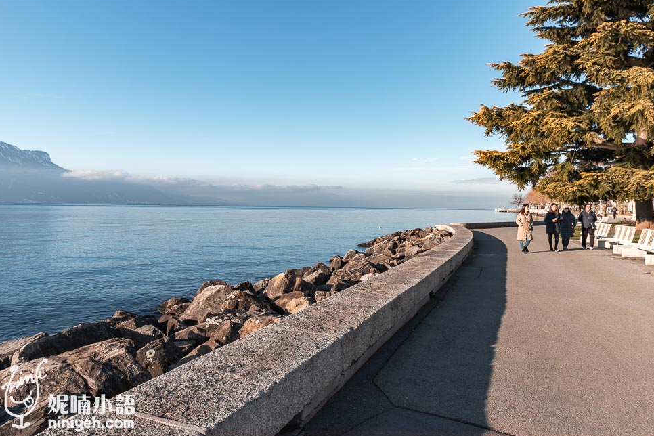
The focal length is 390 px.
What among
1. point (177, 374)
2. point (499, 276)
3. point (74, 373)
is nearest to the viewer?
point (177, 374)

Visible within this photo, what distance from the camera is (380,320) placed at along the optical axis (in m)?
4.04

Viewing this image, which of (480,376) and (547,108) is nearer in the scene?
(480,376)

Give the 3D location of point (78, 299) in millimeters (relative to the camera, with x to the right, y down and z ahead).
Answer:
(-8988, 2949, 14024)

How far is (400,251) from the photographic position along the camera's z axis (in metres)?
16.2

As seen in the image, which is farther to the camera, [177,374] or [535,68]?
[535,68]

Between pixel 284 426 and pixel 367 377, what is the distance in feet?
3.75

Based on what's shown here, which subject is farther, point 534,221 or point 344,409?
point 534,221

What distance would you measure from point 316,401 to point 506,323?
3393mm

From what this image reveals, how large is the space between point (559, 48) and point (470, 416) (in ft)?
76.1

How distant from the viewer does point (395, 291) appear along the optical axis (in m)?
4.82

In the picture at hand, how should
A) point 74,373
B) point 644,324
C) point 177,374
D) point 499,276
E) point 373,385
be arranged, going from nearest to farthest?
point 177,374 < point 373,385 < point 74,373 < point 644,324 < point 499,276

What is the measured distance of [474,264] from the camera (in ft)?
35.5

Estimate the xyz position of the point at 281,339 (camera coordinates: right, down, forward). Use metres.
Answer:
(-0.36, 0.98, 3.12)

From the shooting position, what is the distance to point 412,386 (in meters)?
3.32

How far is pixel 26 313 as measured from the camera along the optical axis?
39.9ft

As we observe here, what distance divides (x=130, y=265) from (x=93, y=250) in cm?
870

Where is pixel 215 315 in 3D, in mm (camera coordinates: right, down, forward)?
(-2127, 1855, 7425)

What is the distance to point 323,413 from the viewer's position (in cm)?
285

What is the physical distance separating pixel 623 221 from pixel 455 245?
3441 cm

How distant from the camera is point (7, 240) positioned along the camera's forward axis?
3445 centimetres

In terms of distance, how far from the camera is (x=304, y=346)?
2937 millimetres

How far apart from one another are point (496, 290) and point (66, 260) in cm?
2448
